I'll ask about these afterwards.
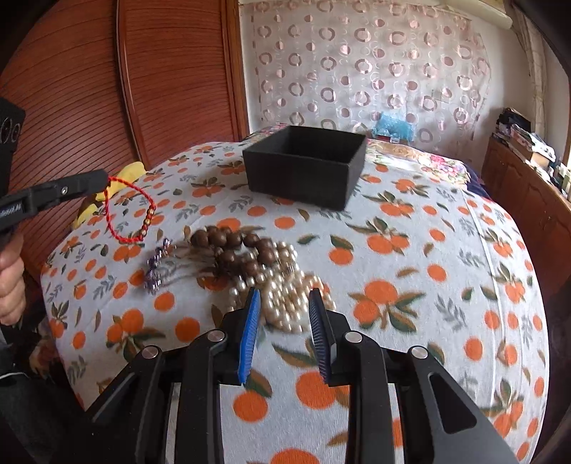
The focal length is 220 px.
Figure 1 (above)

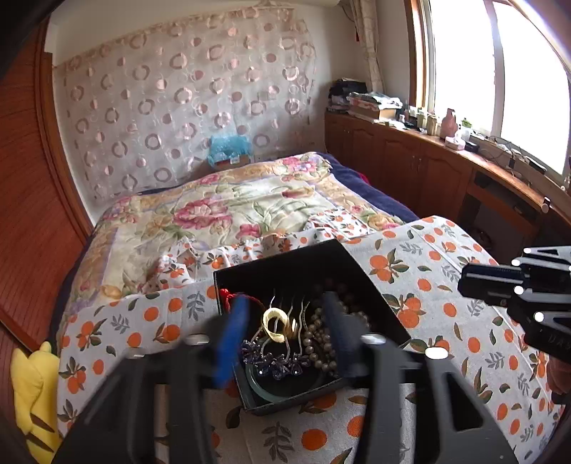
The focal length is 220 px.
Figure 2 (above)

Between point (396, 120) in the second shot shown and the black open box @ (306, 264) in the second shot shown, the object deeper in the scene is point (396, 120) in the second shot shown.
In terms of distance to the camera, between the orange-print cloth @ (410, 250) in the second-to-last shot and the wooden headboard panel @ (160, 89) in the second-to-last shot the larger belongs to the wooden headboard panel.
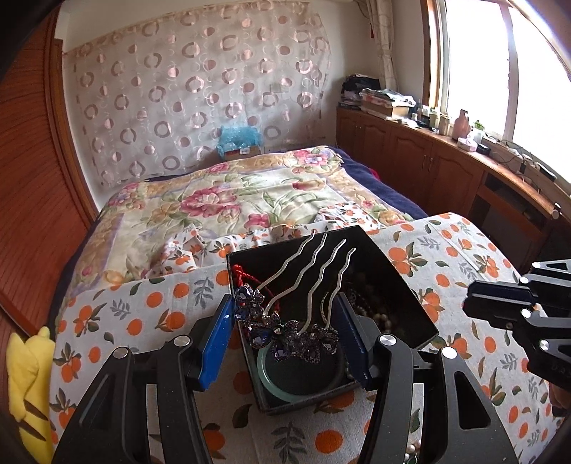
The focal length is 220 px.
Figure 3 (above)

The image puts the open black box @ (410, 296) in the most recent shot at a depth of 143 mm.
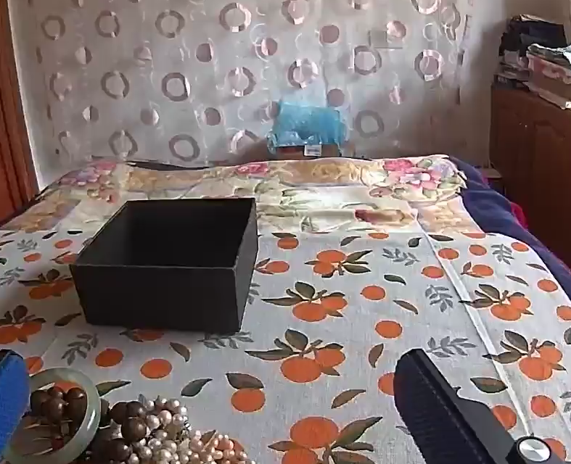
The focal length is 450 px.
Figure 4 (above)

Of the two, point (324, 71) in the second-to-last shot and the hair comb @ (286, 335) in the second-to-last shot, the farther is point (324, 71) in the second-to-last shot.
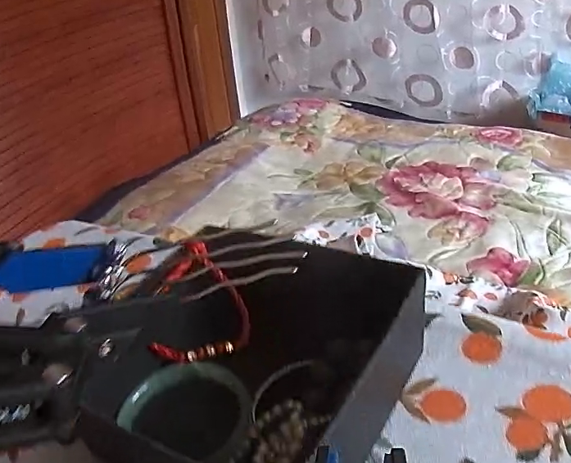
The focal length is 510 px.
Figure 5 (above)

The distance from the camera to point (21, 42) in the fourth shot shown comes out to 1934 mm.
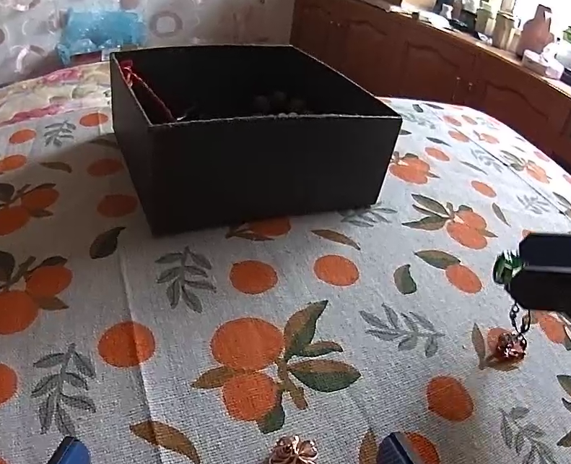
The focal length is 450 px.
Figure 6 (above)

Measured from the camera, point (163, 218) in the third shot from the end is 413 mm away.
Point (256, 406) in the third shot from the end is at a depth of 260 mm.
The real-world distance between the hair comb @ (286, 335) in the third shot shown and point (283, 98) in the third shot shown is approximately 1997 mm.
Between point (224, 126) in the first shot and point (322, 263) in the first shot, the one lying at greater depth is point (224, 126) in the first shot.
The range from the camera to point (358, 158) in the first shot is 240 mm.
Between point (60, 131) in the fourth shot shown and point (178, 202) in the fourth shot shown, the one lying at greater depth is point (60, 131) in the fourth shot shown.
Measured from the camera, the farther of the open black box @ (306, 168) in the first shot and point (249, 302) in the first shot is the open black box @ (306, 168) in the first shot.
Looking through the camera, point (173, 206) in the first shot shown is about 270 mm away.
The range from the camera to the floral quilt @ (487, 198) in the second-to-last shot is 975 mm.
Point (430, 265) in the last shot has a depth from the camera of 219 mm.
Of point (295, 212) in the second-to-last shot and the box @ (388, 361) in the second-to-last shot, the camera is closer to the box @ (388, 361) in the second-to-last shot.
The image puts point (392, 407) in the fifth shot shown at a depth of 215 mm.
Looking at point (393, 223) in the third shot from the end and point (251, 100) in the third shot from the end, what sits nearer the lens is point (393, 223) in the third shot from the end.
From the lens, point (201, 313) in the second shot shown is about 223 mm away.
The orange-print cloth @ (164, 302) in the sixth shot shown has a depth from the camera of 169 mm.
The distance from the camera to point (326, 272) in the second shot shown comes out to 224 mm.
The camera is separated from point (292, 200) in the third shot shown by 890 mm.
